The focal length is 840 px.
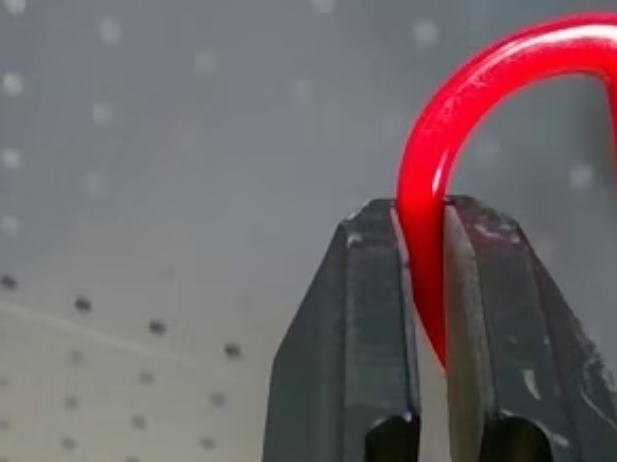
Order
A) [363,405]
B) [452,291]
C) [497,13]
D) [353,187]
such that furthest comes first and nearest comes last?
[353,187] → [497,13] → [452,291] → [363,405]

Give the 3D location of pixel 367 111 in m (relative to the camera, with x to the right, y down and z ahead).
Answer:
(0.015, -0.030, 0.207)

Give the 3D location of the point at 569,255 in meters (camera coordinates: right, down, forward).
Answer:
(0.069, 0.006, 0.220)

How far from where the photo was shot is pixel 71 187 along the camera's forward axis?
0.239 meters

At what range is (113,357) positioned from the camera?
0.277 metres

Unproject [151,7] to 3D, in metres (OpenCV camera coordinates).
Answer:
(-0.038, -0.054, 0.202)

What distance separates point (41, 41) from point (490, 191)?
12.0 cm

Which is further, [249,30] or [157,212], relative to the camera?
[157,212]

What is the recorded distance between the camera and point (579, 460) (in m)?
0.076

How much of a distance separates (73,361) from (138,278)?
0.048m

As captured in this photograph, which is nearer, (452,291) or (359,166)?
(452,291)

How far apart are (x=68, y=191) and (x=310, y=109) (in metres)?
0.077

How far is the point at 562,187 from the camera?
20.9cm

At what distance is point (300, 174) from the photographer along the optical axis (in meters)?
0.222

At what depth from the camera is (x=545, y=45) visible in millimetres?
107

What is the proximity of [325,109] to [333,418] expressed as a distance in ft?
0.442

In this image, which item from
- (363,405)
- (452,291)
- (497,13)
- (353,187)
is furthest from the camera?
(353,187)

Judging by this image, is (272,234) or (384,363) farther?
(272,234)

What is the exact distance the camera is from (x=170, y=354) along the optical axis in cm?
27.2

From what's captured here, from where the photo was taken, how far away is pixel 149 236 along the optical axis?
0.244 meters

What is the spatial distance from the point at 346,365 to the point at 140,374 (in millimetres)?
202

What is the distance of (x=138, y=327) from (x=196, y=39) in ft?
0.336

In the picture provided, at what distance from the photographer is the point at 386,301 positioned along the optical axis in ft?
0.330
